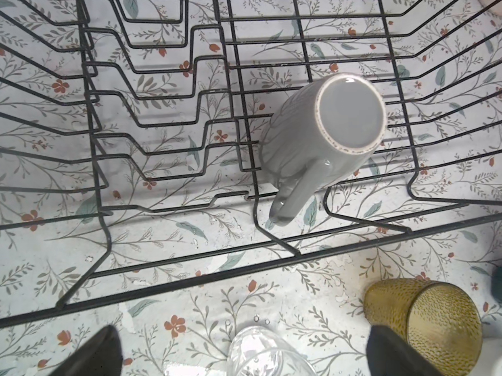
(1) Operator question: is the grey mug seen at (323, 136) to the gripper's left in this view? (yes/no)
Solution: no
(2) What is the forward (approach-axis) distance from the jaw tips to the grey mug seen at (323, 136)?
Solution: 10.5 cm
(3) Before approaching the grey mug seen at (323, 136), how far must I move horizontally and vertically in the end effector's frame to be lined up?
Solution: 4.5 cm right, 3.7 cm up
